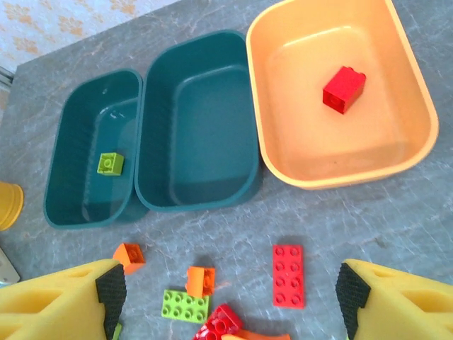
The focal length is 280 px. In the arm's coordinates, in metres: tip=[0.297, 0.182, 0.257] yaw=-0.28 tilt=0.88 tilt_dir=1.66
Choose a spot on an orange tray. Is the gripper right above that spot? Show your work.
Orange tray: at (368, 142)
Spot straight below the gripper: (318, 269)
Error right in the image ≈ 0.070 m
Error up in the image ≈ 0.139 m
Image right, in the arm's axes = (cos(yaw), sin(yaw)) = (cos(-0.28), sin(-0.28)) = (0.961, -0.276)
Image up, in the arm's axes = (-sin(yaw), cos(yaw)) = (0.276, 0.961)
Move = error right * image right + error up * image up = 0.070 * (0.961, -0.276) + 0.139 * (0.276, 0.961) = (0.106, 0.114) m
New position = tip + move = (0.297, 0.182) + (0.106, 0.114) = (0.403, 0.296) m
Distance to move = sqrt(0.106^2 + 0.114^2) = 0.156 m
Lined up (within 0.02 m)? 0.156 >= 0.02, so no
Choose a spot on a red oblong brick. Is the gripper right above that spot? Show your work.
Red oblong brick: at (288, 275)
Spot straight below the gripper: (318, 269)
Error right in the image ≈ -0.029 m
Error up in the image ≈ -0.006 m
Image right, in the arm's axes = (cos(yaw), sin(yaw)) = (cos(-0.28), sin(-0.28)) = (0.961, -0.276)
Image up, in the arm's axes = (-sin(yaw), cos(yaw)) = (0.276, 0.961)
Move = error right * image right + error up * image up = -0.029 * (0.961, -0.276) + (-0.006) * (0.276, 0.961) = (-0.030, 0.002) m
New position = tip + move = (0.297, 0.182) + (-0.030, 0.002) = (0.267, 0.184) m
Distance to move = sqrt((-0.030)^2 + 0.002^2) = 0.030 m
Lined up (within 0.02 m)? 0.030 >= 0.02, so no
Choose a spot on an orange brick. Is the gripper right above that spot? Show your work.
Orange brick: at (200, 280)
Spot straight below the gripper: (318, 269)
Error right in the image ≈ -0.128 m
Error up in the image ≈ -0.012 m
Image right, in the arm's axes = (cos(yaw), sin(yaw)) = (cos(-0.28), sin(-0.28)) = (0.961, -0.276)
Image up, in the arm's axes = (-sin(yaw), cos(yaw)) = (0.276, 0.961)
Move = error right * image right + error up * image up = -0.128 * (0.961, -0.276) + (-0.012) * (0.276, 0.961) = (-0.126, 0.024) m
New position = tip + move = (0.297, 0.182) + (-0.126, 0.024) = (0.171, 0.206) m
Distance to move = sqrt((-0.126)^2 + 0.024^2) = 0.128 m
Lined up (within 0.02 m)? 0.128 >= 0.02, so no
